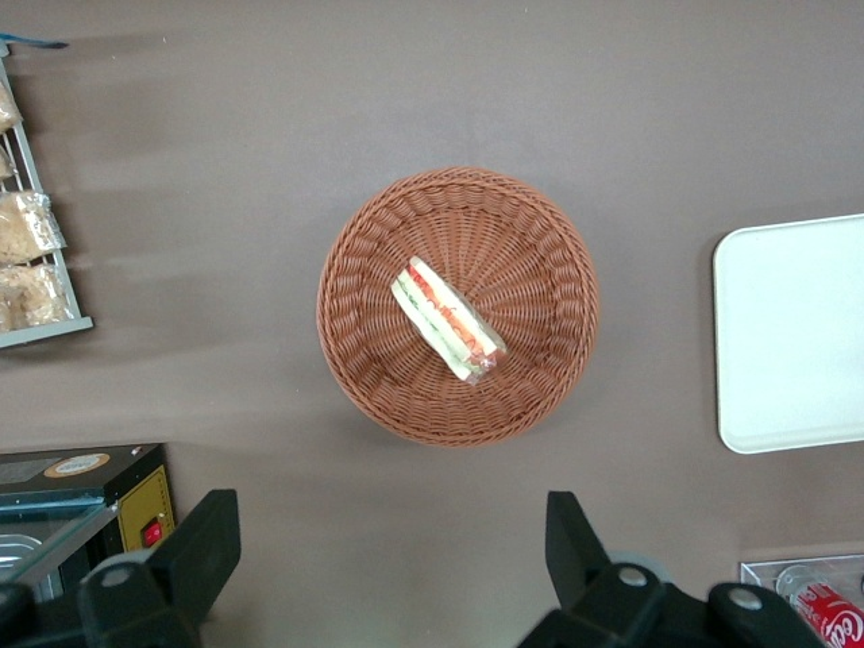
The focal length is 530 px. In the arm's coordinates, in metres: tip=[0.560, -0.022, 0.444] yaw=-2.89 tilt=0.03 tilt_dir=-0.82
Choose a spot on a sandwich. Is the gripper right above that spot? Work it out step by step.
Sandwich: at (448, 320)
Going straight down, the gripper lands at: (426, 335)
Offset right in the image: about 0.021 m
Offset up in the image: about 0.014 m
Image right, in the arm's axes = (cos(yaw), sin(yaw)) = (cos(-2.89), sin(-2.89)) = (-0.969, -0.249)
Image up, in the arm's axes = (-sin(yaw), cos(yaw)) = (0.249, -0.969)
Move = offset right * image right + offset up * image up = 0.021 * (-0.969, -0.249) + 0.014 * (0.249, -0.969) = (-0.017, -0.019) m
Target = tip + move = (0.560, -0.022) + (-0.017, -0.019) = (0.543, -0.041) m
Distance to move = sqrt((-0.017)^2 + (-0.019)^2) = 0.025 m
Lined up (within 0.02 m)? 0.025 >= 0.02, so no
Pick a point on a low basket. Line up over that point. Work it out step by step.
Low basket: at (355, 363)
Going straight down, the gripper lands at: (426, 335)
Offset right in the image: about -0.081 m
Offset up in the image: about -0.040 m
Image right, in the arm's axes = (cos(yaw), sin(yaw)) = (cos(-2.89), sin(-2.89)) = (-0.969, -0.249)
Image up, in the arm's axes = (-sin(yaw), cos(yaw)) = (0.249, -0.969)
Move = offset right * image right + offset up * image up = -0.081 * (-0.969, -0.249) + (-0.040) * (0.249, -0.969) = (0.069, 0.059) m
Target = tip + move = (0.560, -0.022) + (0.069, 0.059) = (0.629, 0.037) m
Distance to move = sqrt(0.069^2 + 0.059^2) = 0.091 m
Lined up to begin with (within 0.02 m)? 0.091 >= 0.02, so no
